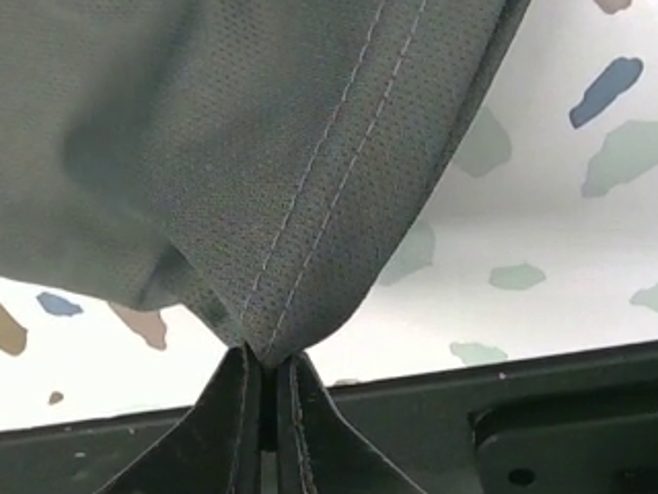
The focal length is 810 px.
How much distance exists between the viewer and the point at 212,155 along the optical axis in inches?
6.59

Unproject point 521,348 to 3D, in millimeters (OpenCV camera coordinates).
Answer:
(45, 24, 191)

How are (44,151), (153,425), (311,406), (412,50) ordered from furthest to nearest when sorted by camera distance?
(153,425) > (44,151) > (412,50) > (311,406)

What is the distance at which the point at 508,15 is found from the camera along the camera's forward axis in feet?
0.49

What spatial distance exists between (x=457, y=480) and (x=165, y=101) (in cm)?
12.2

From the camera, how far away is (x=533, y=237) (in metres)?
0.18

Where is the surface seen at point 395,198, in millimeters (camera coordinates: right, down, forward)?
(12, -9, 150)

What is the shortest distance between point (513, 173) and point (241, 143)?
0.183 feet

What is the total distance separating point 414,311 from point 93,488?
0.374ft

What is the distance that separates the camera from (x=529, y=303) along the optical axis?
7.26 inches

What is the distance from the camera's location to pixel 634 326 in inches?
7.26

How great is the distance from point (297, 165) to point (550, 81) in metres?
0.05

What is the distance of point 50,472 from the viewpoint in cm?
23.2

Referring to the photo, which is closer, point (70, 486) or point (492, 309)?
point (492, 309)

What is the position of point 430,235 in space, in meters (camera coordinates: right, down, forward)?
(0.022, -0.002, 0.178)

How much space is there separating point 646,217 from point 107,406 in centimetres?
14.3

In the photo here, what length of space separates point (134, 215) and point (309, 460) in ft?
0.33

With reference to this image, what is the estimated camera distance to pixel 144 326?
7.91 inches

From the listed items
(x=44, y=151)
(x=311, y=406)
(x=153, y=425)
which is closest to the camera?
(x=311, y=406)

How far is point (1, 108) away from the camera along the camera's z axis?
171 millimetres

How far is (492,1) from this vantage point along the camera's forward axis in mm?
142

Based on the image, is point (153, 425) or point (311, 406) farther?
point (153, 425)

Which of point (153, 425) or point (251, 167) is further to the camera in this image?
point (153, 425)
